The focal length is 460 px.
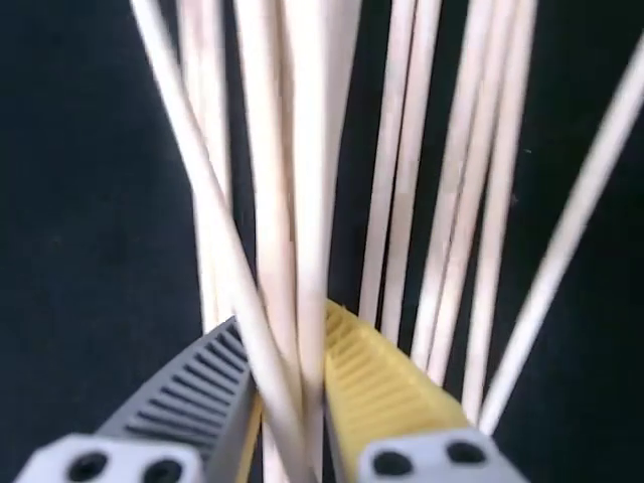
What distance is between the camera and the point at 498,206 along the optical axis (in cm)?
13.0

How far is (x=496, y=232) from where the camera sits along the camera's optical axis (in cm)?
13.3

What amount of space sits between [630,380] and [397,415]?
104mm

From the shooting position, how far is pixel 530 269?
136mm

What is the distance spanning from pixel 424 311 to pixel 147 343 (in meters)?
0.095

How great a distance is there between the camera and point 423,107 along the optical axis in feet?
0.405

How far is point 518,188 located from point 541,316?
0.040 meters

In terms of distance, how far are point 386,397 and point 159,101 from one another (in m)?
0.101

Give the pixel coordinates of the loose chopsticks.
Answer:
[303, 151]

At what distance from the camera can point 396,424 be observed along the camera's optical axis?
0.273 feet

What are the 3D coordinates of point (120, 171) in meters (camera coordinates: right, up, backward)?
(-0.059, 0.020, -0.141)

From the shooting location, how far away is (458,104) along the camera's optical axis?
0.400ft

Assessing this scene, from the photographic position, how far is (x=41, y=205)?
0.485 feet

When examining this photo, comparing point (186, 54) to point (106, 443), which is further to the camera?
point (186, 54)

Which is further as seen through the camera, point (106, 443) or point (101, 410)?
point (101, 410)

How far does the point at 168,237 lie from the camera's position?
0.481 ft

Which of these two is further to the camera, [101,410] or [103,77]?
[101,410]

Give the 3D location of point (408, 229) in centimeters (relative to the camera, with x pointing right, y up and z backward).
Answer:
(2.9, 0.2, -13.5)
